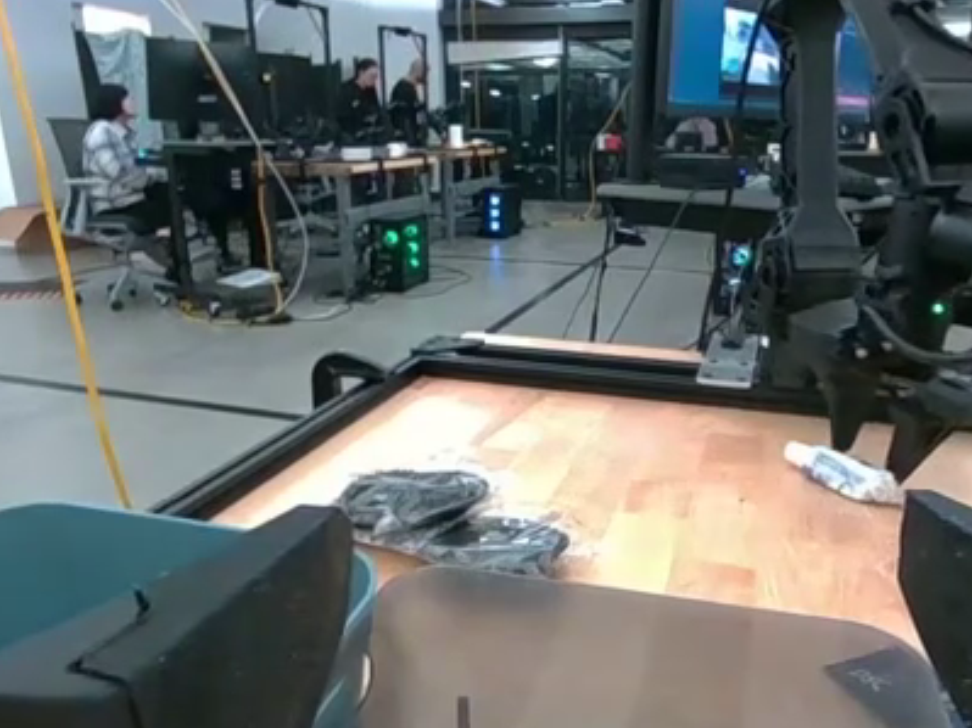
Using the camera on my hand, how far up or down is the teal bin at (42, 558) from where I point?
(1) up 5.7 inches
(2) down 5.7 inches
2
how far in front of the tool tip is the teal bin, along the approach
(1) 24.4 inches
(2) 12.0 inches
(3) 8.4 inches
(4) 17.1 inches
3
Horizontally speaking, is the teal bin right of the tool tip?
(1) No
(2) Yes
1
